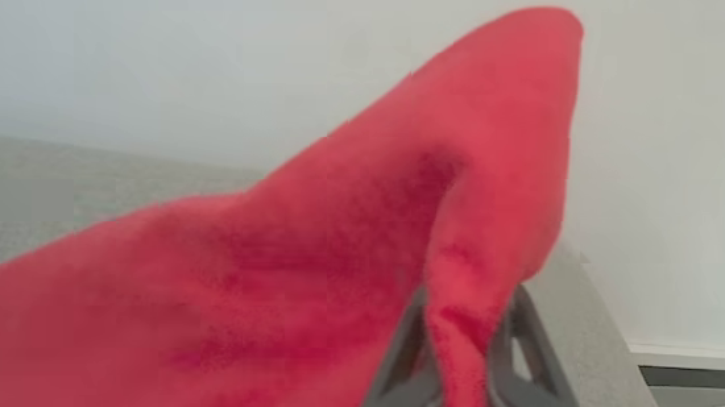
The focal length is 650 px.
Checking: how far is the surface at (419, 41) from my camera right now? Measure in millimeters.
About 495 millimeters.
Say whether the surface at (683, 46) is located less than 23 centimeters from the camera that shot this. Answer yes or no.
No.
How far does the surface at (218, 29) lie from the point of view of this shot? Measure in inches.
About 19.7 inches.
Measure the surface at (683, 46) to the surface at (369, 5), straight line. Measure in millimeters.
About 247 millimeters.
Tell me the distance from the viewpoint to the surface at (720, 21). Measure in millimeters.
About 467 millimeters.
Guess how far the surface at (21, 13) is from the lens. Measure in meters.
About 0.498 meters.
